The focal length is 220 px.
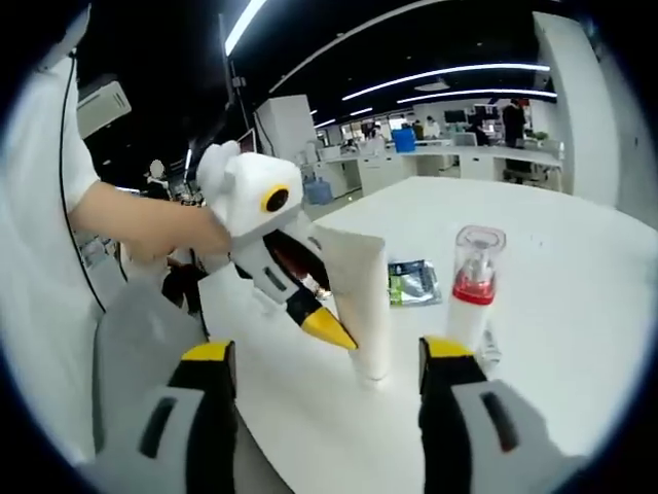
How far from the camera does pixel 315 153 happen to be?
393.6 centimetres

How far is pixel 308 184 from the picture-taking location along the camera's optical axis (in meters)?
3.873

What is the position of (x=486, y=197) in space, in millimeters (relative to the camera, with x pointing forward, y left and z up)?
(609, -575, 176)

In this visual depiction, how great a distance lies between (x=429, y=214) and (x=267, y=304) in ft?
1.661

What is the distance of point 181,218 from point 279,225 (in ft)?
0.368

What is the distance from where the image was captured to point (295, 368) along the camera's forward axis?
24.9cm

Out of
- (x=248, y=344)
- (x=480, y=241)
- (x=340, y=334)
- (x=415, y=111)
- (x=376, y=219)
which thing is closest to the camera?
(x=480, y=241)

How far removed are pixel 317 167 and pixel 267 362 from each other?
12.898 feet

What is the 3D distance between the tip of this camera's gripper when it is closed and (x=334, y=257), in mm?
50

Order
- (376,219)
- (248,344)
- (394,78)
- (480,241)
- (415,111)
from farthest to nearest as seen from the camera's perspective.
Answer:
(415,111) > (394,78) > (376,219) > (248,344) > (480,241)

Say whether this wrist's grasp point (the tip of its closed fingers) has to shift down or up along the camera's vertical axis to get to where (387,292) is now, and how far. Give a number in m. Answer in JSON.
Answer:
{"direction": "up", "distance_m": 0.023}

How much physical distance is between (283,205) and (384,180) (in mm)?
2874

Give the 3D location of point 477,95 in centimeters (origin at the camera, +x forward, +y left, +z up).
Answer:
(346.6, -384.3, 385.5)

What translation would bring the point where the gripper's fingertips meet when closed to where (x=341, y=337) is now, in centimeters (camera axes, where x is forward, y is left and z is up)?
(3.4, 0.0, -1.7)

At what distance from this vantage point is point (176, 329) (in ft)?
0.921

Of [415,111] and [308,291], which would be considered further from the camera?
[415,111]

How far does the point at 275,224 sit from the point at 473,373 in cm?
17.7

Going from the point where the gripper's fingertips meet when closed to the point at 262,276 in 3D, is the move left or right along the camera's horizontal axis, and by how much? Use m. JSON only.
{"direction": "left", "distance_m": 0.065}

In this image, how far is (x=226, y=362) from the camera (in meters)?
0.081

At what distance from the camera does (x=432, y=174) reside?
2930 millimetres

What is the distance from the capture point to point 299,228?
207mm

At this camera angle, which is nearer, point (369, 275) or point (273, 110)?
point (369, 275)

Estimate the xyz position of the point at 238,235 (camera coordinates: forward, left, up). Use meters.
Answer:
(0.158, 0.070, 0.008)

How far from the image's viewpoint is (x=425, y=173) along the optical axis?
2803mm

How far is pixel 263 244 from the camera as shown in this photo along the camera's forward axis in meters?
0.187

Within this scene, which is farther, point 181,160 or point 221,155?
point 181,160

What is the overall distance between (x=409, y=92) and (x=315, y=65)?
9.875ft
